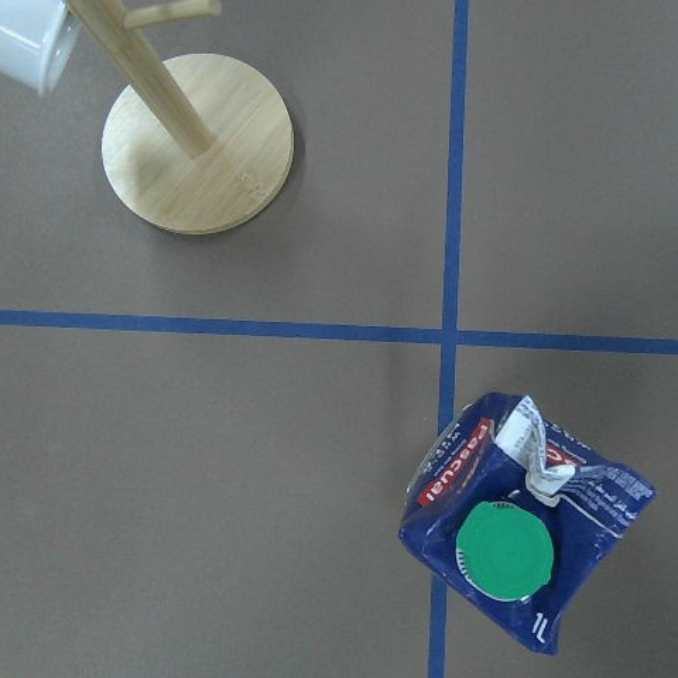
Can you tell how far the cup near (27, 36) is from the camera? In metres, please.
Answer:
0.301 metres
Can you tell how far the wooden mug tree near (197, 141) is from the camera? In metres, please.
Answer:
0.416 metres
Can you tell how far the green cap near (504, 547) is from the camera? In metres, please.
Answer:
0.222 metres
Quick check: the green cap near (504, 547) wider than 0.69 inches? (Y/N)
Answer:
Y
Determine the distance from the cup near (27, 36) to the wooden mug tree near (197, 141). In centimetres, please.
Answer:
12.2 centimetres
